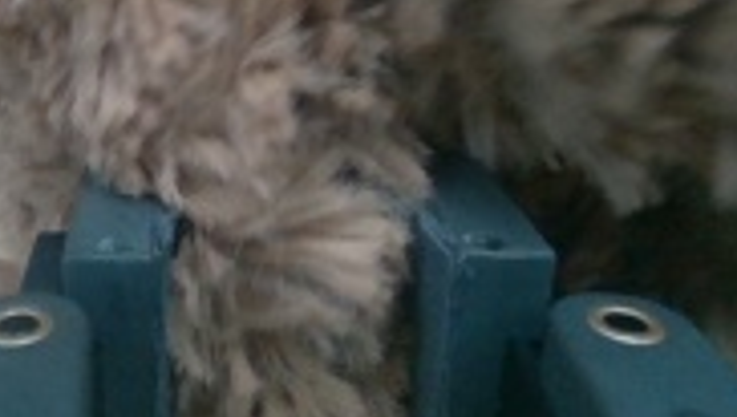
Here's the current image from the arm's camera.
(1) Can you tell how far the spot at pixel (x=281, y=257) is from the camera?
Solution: about 8.1 centimetres
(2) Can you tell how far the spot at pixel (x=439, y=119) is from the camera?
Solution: about 9.1 centimetres
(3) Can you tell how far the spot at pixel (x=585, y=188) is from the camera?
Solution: about 9.9 centimetres
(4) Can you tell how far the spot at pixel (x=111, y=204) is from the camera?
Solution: about 7.8 centimetres
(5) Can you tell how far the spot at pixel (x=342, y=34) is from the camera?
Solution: about 8.2 centimetres
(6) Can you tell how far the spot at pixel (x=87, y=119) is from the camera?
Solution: about 8.1 centimetres
